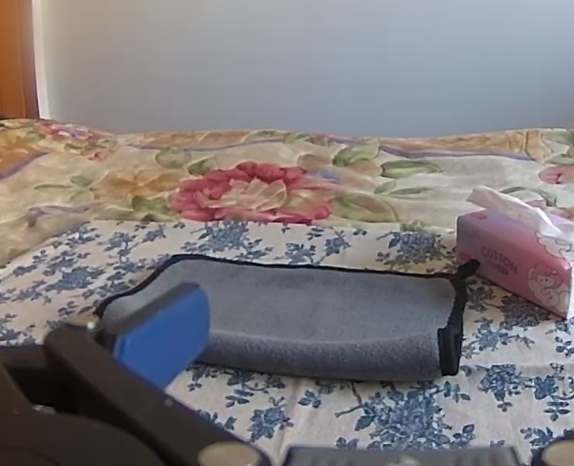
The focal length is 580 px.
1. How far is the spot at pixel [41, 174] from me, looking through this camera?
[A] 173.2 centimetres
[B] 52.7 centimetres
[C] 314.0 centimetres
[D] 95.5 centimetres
D
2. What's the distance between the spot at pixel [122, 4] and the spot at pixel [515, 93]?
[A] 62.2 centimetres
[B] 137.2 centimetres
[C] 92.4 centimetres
B
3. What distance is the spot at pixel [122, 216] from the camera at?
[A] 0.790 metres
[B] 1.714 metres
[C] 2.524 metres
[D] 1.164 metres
A
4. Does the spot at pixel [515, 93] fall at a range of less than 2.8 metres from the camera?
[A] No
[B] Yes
B
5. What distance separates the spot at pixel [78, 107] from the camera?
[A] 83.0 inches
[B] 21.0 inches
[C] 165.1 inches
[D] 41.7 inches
A
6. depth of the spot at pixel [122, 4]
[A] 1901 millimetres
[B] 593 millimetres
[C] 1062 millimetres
A
